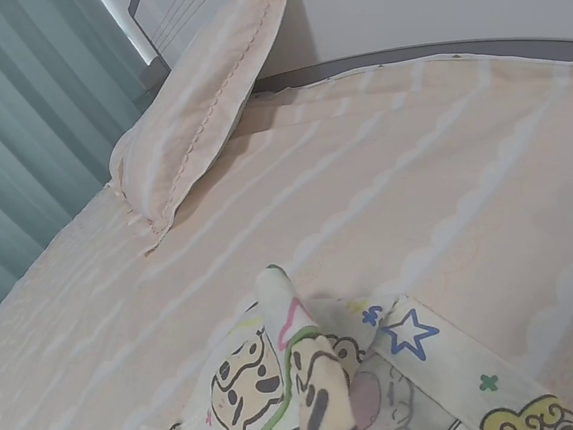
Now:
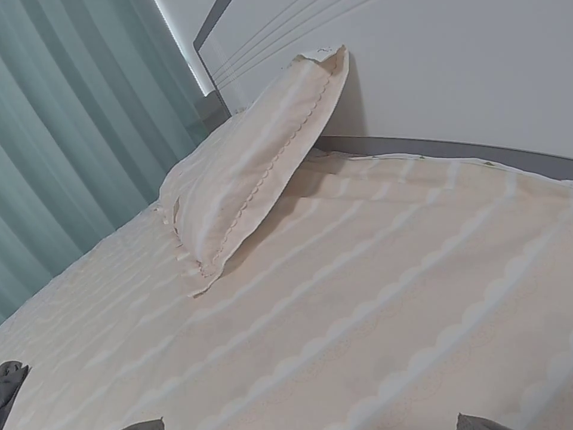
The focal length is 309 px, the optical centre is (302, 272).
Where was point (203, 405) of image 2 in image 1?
[158, 368]
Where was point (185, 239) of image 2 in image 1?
[133, 200]
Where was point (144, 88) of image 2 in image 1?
[84, 67]
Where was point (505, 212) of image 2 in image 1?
[484, 100]
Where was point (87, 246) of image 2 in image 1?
[46, 240]
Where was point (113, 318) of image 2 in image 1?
[68, 300]
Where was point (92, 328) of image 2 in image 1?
[49, 316]
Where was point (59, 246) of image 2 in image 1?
[20, 248]
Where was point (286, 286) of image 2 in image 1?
[243, 219]
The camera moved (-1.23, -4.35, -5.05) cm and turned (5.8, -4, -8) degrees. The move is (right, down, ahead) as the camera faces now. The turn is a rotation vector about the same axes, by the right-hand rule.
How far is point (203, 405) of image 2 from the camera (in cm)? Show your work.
Match in image 1: (158, 368)
Lens distortion: too large to triangulate
Depth by eye ≈ 26.2 cm
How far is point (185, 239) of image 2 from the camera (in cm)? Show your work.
Match in image 1: (133, 200)
Lens distortion: too large to triangulate
Depth by eye ≈ 49.8 cm
